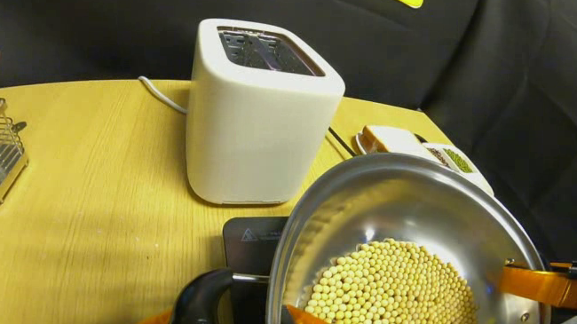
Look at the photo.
estimated depth of pixel <6, 237>: 0.180 m
depth reading for pixel <151, 200>: 0.290 m
Distance (pixel <6, 237>, pixel <210, 225>): 0.237 m
depth at pixel <90, 176>: 0.285 m
pixel <210, 225> distance to camera: 0.290 m
